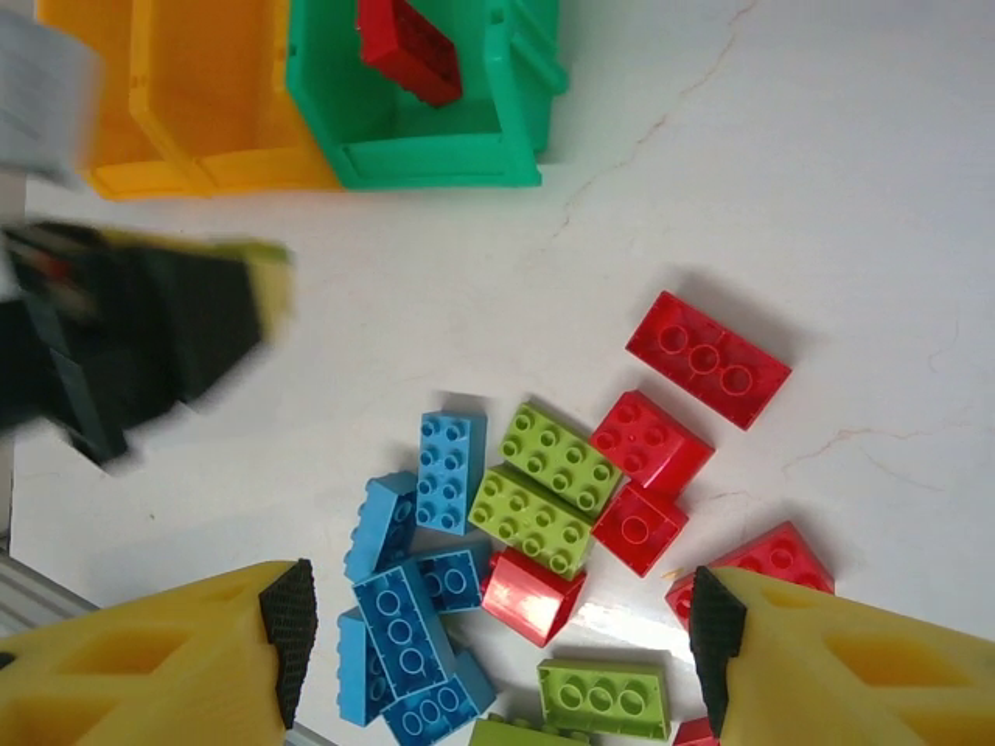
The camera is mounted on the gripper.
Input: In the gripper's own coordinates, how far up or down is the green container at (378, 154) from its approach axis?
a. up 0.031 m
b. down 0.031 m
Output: a
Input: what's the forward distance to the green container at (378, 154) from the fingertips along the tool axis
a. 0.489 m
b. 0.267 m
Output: b
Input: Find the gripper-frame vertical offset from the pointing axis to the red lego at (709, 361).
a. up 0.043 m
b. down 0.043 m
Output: b
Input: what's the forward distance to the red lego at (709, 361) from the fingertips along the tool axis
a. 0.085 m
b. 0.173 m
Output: b
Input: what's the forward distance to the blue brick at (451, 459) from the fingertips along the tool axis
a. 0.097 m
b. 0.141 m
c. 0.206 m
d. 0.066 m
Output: c
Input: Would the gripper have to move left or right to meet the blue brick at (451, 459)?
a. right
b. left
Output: b
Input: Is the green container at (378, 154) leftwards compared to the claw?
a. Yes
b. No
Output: a
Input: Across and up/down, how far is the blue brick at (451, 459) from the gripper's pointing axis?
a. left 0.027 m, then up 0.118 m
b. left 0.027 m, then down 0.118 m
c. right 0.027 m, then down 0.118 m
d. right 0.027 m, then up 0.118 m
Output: b
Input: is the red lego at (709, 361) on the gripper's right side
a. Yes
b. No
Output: a
